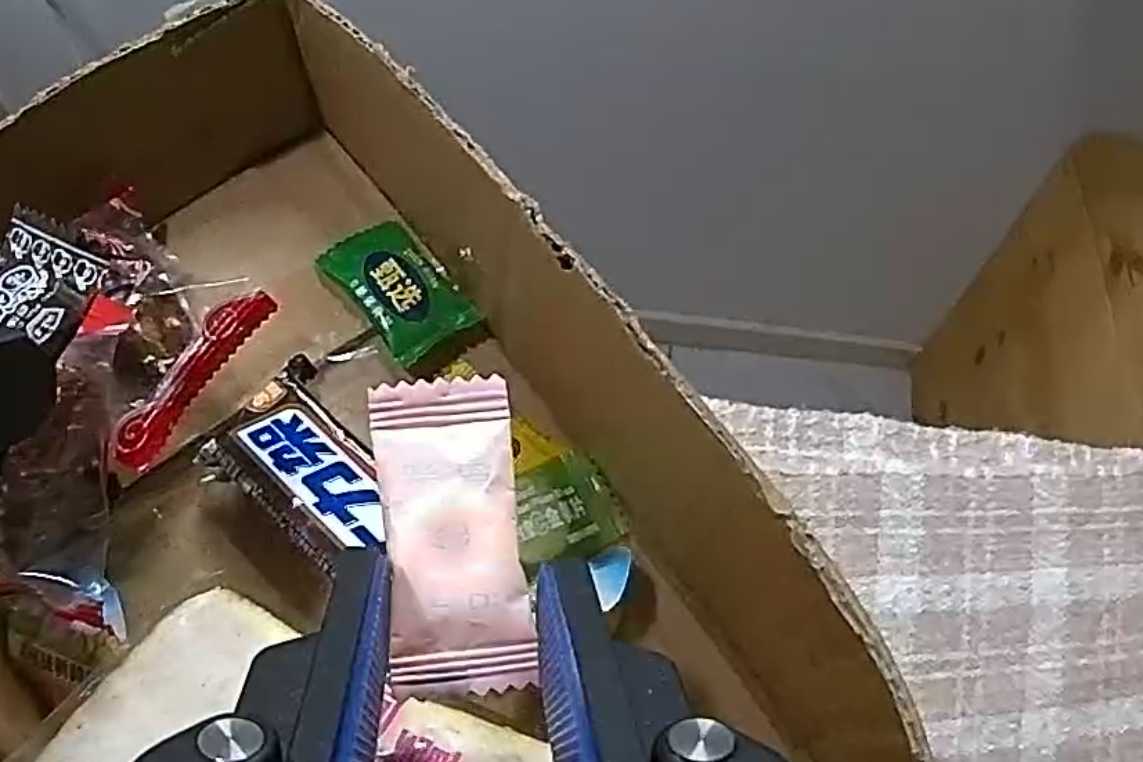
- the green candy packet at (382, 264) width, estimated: 1 inch
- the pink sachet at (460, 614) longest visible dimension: 2 inches
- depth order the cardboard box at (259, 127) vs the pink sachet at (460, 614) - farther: the cardboard box
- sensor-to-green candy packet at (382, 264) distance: 9 inches
